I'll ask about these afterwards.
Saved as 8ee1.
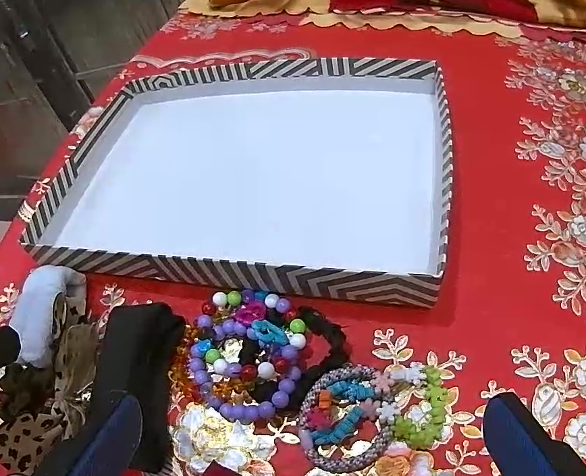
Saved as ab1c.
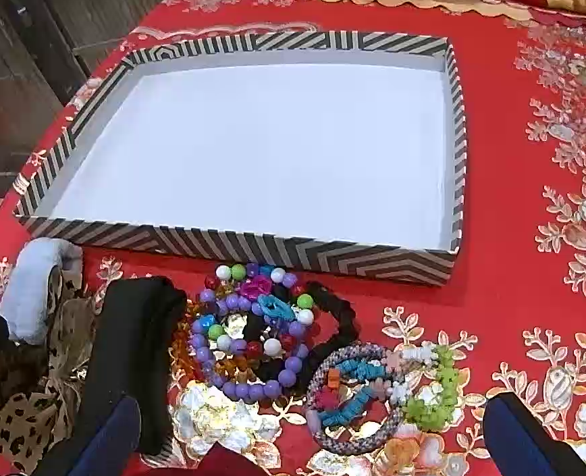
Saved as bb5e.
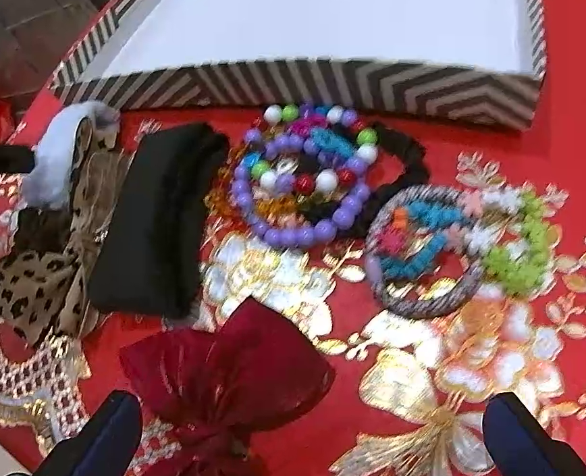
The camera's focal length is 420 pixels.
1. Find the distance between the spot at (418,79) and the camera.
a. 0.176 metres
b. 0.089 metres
a.
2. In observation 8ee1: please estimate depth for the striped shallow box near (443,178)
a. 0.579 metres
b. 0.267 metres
b.
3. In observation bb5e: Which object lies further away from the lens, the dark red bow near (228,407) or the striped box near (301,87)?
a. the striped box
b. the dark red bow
a.
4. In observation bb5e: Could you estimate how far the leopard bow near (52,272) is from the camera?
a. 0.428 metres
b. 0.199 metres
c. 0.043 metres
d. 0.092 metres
b.
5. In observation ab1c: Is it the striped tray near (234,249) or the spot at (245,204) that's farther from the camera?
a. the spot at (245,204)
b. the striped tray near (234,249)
a.
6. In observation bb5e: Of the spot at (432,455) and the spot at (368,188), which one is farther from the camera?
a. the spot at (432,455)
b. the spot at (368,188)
b.
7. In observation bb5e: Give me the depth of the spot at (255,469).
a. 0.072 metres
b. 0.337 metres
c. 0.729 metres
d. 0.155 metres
d.
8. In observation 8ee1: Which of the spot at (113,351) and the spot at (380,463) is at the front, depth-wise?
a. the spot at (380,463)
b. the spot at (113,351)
a.
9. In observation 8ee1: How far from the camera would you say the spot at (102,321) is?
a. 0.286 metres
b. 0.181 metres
a.
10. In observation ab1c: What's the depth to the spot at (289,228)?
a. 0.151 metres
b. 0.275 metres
b.
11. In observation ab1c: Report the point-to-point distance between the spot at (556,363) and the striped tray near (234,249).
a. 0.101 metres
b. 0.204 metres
b.
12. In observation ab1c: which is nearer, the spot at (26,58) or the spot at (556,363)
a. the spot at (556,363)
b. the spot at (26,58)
a.
